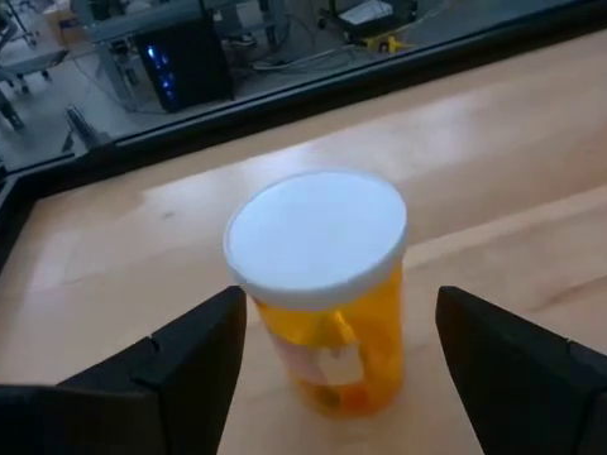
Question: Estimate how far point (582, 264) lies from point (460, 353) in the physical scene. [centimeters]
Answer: Best guess: 10.9 centimeters.

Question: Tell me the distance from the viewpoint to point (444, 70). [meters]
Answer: Roughly 0.315 meters.

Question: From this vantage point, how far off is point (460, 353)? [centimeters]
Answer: Estimated at 9.0 centimeters.

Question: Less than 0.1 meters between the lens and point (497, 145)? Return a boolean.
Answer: false

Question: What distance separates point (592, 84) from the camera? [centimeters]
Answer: 28.4 centimeters from the camera.

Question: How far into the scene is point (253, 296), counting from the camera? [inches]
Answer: Approximately 3.6 inches.

